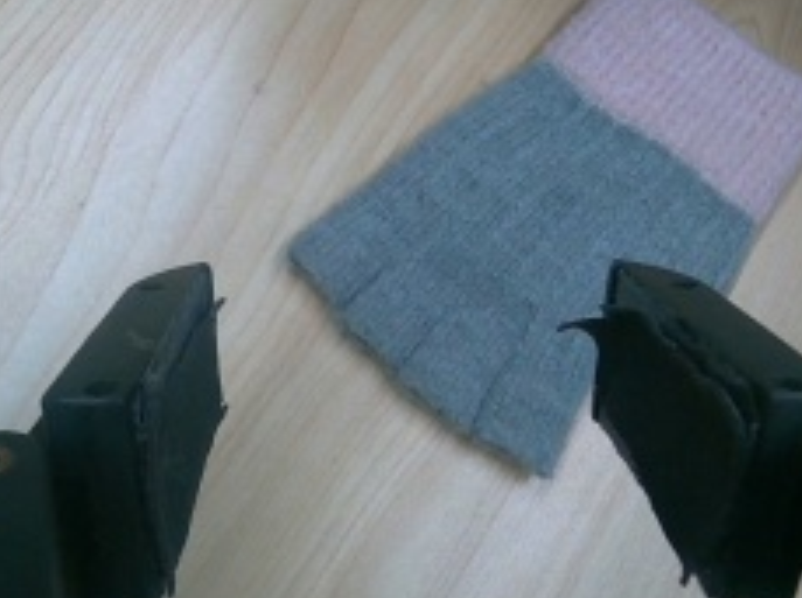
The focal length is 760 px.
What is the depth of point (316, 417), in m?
0.202
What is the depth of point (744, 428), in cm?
7.7
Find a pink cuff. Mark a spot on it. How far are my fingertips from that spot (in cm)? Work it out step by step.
Where the fingertips would meet: at (394, 303), depth ≈ 10.8 cm
Pink cuff: at (653, 57), depth ≈ 25.2 cm
Ahead = object depth - fingertip depth = 25.2 - 10.8 = 14.4 cm
Right of the fingertips ≈ 9.2 cm
Down from the fingertips ≈ -8.8 cm
Total distance = sqrt(ahead^2 + right^2 + down^2) = sqrt(14.4^2 + 9.2^2 + (-8.8)^2) = 19.2 cm
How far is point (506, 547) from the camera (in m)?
0.201
